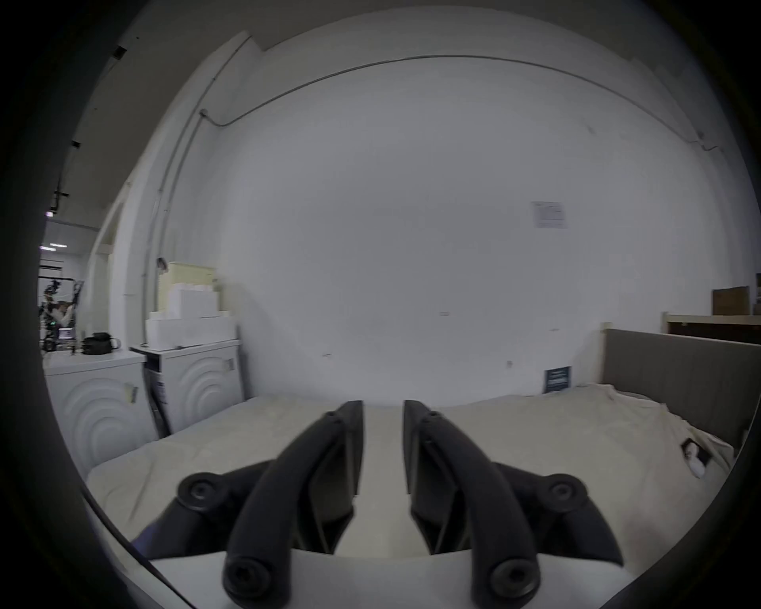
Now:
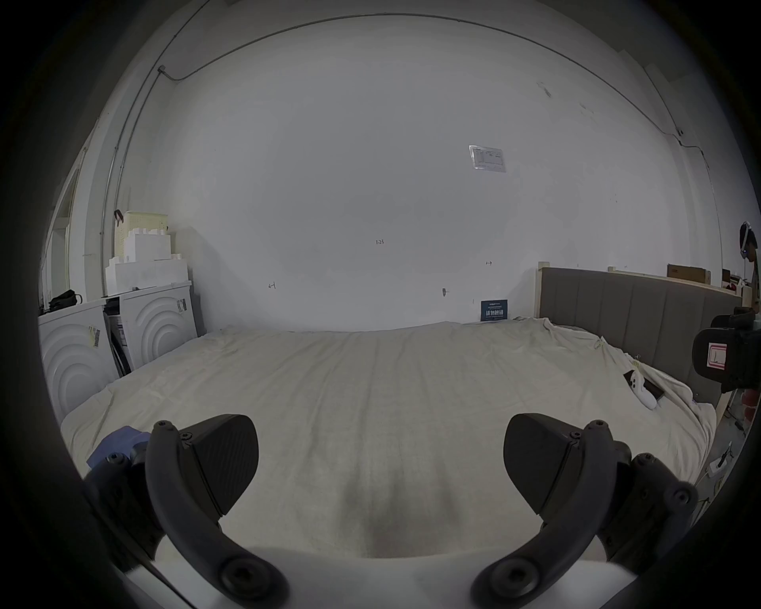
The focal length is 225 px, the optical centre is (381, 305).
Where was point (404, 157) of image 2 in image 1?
[465, 220]
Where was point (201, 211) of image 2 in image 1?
[249, 268]
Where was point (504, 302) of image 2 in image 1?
[567, 369]
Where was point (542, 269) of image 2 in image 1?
[605, 330]
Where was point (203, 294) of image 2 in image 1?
[251, 353]
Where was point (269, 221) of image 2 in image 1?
[324, 287]
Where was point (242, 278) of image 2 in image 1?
[294, 344]
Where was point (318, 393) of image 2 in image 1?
[392, 498]
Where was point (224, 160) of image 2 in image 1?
[273, 216]
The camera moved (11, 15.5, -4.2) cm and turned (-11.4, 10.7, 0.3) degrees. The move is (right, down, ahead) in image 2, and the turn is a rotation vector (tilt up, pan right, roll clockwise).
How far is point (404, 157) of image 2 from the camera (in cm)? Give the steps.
Same point in image 1: (465, 220)
Lens distortion: too large to triangulate
Depth by eye: about 106.3 cm
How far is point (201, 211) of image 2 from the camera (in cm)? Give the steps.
Same point in image 1: (249, 268)
Lens distortion: too large to triangulate
Depth by eye: about 112.7 cm
